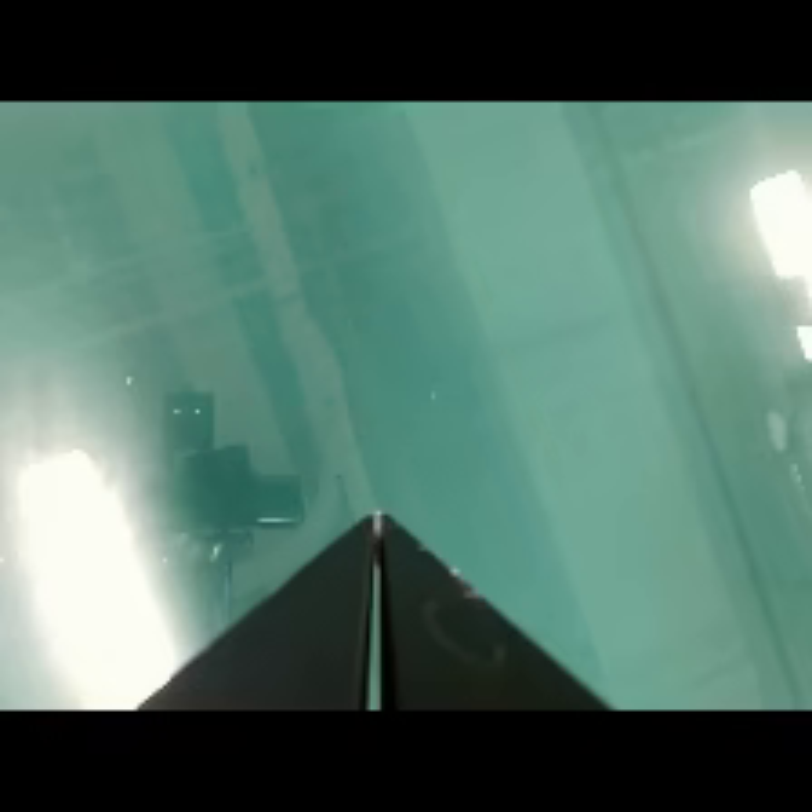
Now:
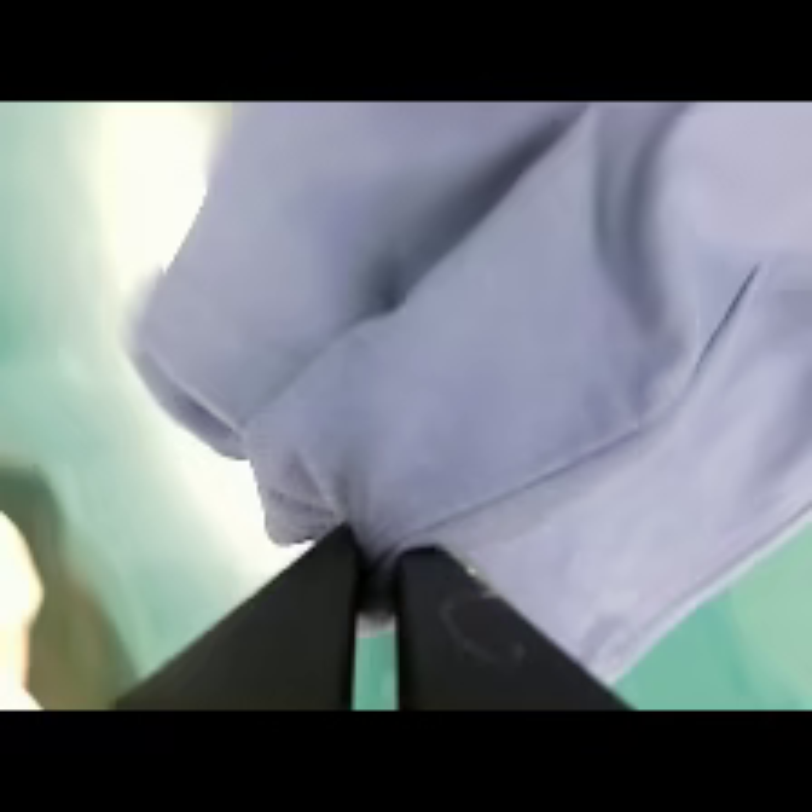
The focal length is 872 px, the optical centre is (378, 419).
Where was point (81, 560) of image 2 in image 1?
out of view
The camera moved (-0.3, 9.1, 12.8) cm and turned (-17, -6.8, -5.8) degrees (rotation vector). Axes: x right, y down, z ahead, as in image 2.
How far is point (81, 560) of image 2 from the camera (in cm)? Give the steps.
Match in image 1: out of view, so can't triangulate
Estimated depth ≈ 31.5 cm
